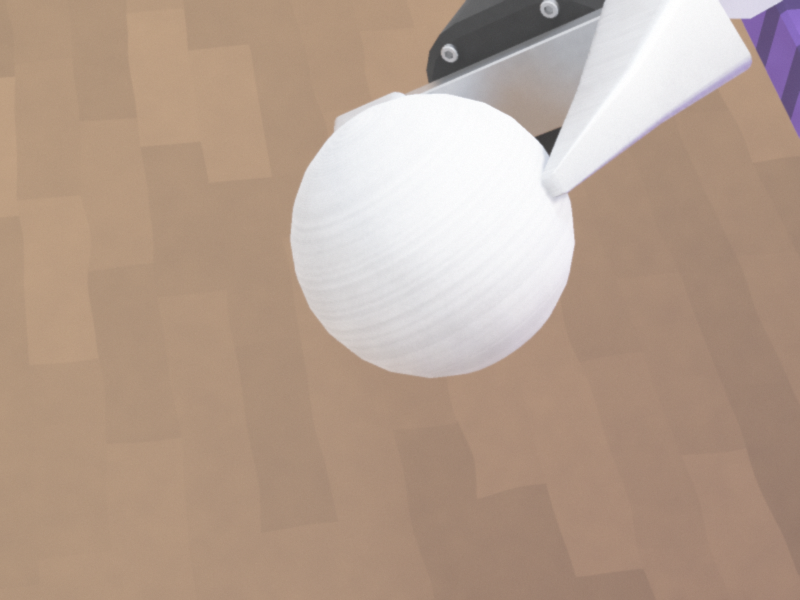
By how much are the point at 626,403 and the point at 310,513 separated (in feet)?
0.96

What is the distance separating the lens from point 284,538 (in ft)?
4.36

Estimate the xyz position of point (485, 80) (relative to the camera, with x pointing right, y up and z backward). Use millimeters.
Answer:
(23, 58, -439)

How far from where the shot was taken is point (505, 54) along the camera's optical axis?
1.423 feet

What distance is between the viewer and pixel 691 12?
39.1 centimetres

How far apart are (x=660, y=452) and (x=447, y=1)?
609 millimetres

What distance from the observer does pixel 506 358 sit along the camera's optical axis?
1.46 metres

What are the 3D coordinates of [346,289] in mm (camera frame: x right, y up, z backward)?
(-12, 2, -370)

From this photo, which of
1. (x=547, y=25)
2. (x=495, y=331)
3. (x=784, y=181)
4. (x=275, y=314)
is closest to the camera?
(x=495, y=331)

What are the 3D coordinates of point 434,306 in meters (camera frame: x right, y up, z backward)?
(0.008, -0.001, -0.365)

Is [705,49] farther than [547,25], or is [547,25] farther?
[547,25]

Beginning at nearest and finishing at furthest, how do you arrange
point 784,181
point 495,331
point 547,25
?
point 495,331 → point 547,25 → point 784,181

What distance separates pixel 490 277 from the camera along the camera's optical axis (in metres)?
0.36

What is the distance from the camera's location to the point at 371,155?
0.37 metres

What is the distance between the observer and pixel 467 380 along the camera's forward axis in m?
1.44

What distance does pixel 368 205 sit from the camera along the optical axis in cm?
36.4

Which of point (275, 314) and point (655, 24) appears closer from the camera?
point (655, 24)

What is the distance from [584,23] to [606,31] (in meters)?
0.02

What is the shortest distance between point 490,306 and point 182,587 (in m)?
0.97

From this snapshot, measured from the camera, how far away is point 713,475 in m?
1.39

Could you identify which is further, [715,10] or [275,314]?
[275,314]

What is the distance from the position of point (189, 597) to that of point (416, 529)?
0.620 feet
